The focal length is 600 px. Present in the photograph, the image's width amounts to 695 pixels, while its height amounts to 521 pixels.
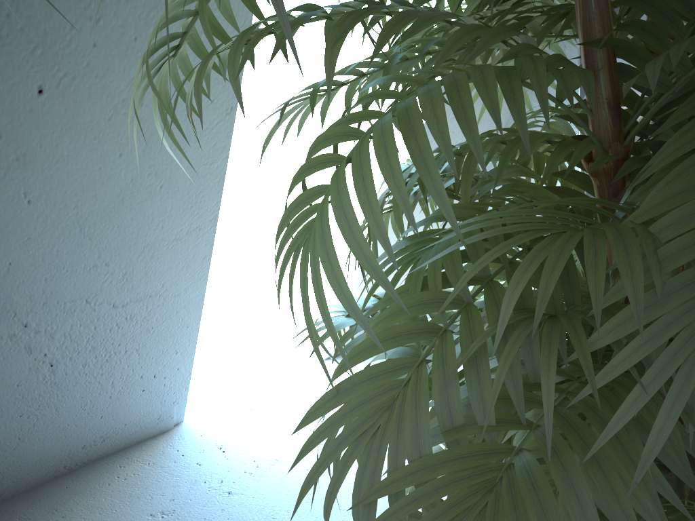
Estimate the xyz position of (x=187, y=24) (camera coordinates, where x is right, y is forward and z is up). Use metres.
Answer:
(-0.16, 0.61, 0.24)

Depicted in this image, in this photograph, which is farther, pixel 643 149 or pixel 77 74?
pixel 77 74

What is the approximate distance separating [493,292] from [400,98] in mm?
148

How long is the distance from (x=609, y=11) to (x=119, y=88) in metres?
0.93

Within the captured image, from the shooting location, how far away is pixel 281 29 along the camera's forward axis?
48 cm

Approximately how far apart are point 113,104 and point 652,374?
111 cm

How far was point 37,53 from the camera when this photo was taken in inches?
39.8

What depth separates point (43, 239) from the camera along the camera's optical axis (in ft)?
4.27

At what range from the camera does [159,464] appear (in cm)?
209

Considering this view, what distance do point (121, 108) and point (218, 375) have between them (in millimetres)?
1656

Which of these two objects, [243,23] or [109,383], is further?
[109,383]

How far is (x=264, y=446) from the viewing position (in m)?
2.12

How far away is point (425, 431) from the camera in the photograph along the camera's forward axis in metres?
0.36

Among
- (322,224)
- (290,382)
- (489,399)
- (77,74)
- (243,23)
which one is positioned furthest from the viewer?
(290,382)

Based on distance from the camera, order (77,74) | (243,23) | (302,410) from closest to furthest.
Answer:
(77,74), (243,23), (302,410)

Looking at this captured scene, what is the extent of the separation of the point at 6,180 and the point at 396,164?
1.05 meters

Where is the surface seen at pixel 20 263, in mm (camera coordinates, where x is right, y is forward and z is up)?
(-713, 1311, -7)

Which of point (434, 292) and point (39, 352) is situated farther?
point (39, 352)

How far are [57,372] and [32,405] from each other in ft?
0.46

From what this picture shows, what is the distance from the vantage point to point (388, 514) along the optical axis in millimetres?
337

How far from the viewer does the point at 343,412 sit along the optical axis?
0.39 metres

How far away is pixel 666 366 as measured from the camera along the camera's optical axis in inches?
12.3

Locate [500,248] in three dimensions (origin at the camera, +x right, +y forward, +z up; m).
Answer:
(0.09, 0.35, 0.01)
